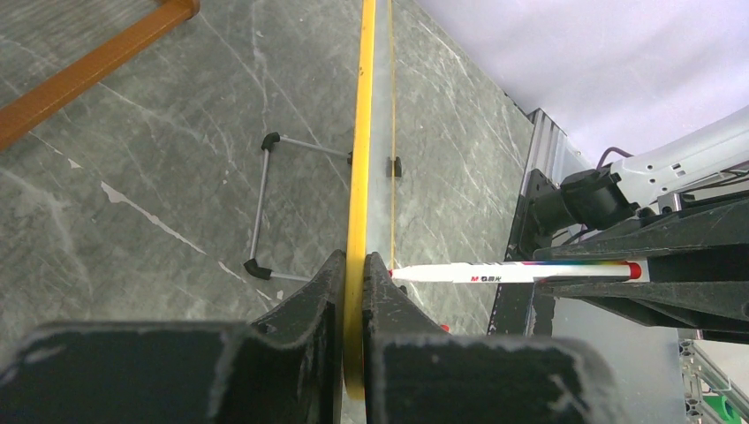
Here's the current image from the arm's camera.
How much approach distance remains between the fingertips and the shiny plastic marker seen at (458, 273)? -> Roughly 1.2 cm.
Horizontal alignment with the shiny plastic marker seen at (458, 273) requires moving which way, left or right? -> Hmm, right.
